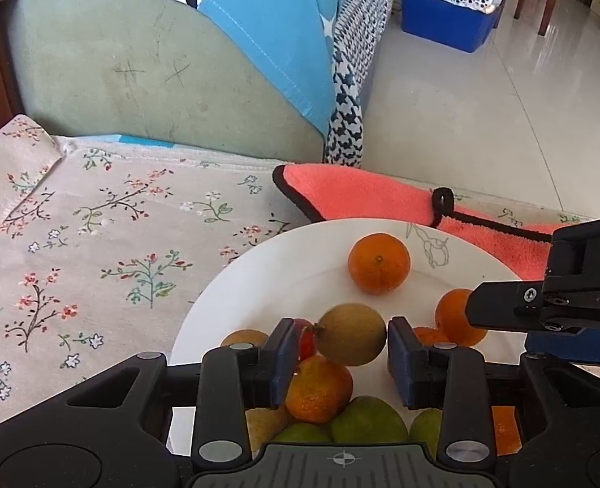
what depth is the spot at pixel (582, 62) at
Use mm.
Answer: The spot at pixel (582, 62) sits about 1617 mm away.
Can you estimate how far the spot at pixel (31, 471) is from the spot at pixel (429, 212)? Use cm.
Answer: 25.5 cm or so.
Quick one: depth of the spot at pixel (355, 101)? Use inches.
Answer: 16.4 in from the camera.
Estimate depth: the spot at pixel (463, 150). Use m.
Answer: Approximately 0.942 m.
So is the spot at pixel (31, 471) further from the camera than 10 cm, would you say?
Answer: nope
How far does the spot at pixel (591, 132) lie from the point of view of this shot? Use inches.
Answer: It's about 42.9 in away.
